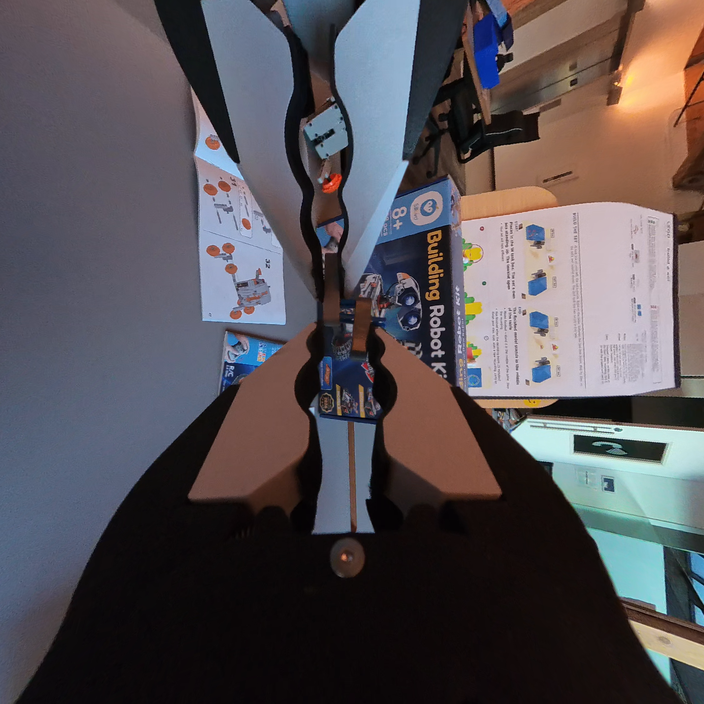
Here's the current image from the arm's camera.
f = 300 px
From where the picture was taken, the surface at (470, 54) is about 67.5 in away.
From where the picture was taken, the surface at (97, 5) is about 10.4 in away.
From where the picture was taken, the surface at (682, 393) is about 128.9 in away.
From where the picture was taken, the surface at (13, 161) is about 8.6 in away.
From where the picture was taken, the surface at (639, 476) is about 136.5 in away.
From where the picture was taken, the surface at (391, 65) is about 3.6 in away.
